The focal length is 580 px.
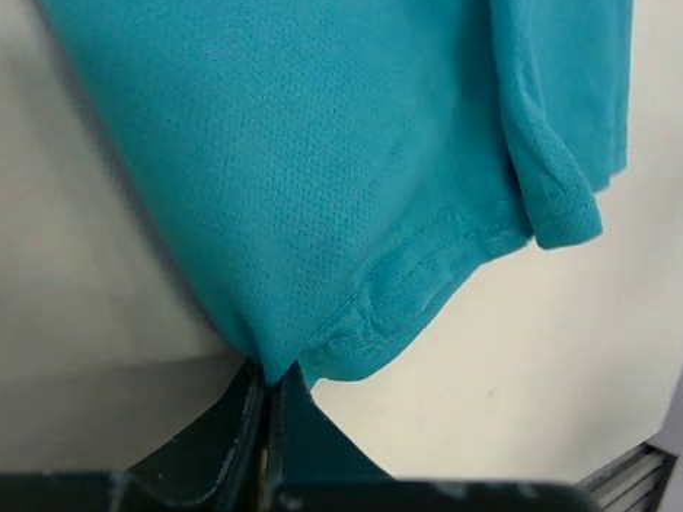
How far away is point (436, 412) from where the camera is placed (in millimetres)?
233

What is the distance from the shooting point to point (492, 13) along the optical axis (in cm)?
16.7

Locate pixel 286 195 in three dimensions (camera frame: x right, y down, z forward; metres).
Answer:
(-0.013, -0.013, 0.128)

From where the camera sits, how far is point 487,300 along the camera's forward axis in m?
0.237

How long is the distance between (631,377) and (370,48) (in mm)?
357

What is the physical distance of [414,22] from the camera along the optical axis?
152 millimetres

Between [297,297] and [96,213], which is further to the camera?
[297,297]

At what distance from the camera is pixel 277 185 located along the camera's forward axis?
0.415 ft

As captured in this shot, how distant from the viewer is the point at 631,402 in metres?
0.426

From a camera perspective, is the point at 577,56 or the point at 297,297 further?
the point at 577,56

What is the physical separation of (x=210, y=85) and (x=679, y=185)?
0.335 m

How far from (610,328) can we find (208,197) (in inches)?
11.85

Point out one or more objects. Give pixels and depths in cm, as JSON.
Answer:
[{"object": "teal t-shirt", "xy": [313, 163], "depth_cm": 13.3}]

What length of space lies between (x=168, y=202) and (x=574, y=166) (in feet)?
0.422

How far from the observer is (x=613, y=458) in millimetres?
416

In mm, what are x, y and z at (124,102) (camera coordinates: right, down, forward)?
(-39, -28, 102)

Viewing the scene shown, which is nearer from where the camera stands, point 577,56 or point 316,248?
point 316,248

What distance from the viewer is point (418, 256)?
16.7 centimetres
